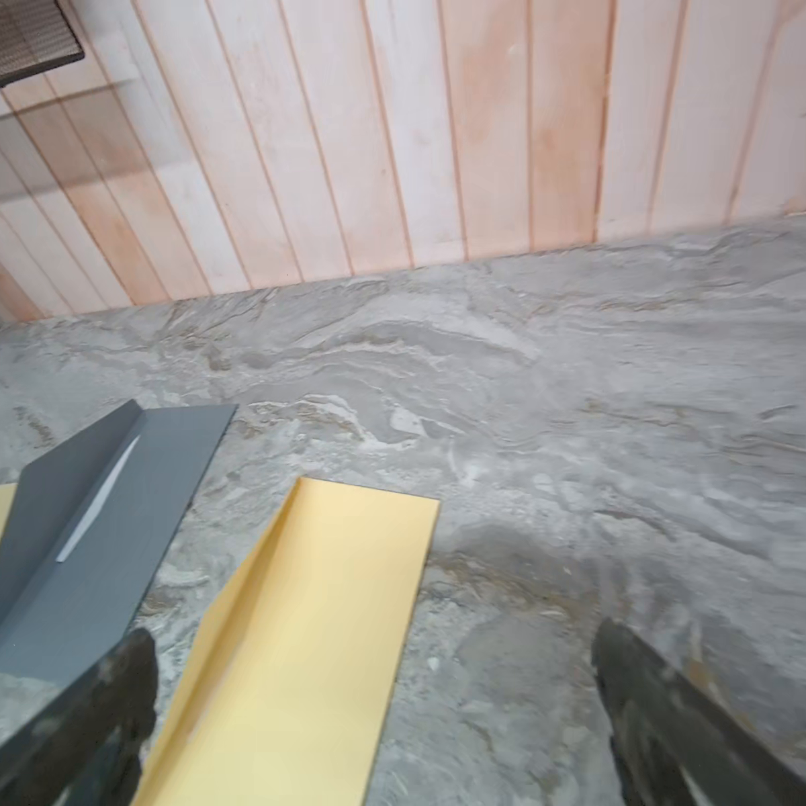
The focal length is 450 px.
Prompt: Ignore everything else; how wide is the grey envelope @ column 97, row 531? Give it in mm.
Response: Roughly 127 mm.

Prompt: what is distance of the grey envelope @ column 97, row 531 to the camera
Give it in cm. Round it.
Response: Roughly 37 cm.

